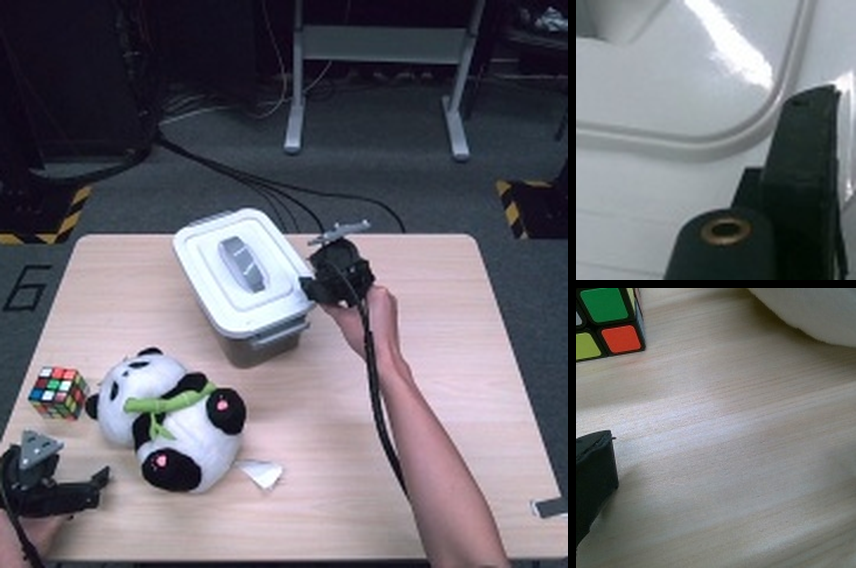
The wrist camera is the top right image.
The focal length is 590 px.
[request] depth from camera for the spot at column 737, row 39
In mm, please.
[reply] 148 millimeters
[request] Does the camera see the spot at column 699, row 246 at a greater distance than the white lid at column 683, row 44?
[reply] no
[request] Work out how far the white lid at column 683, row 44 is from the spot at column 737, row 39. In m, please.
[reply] 0.013 meters
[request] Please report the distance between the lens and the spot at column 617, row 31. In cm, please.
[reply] 15.1 centimeters
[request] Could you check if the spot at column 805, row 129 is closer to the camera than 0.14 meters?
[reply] yes
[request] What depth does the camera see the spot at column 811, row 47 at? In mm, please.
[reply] 142 millimeters
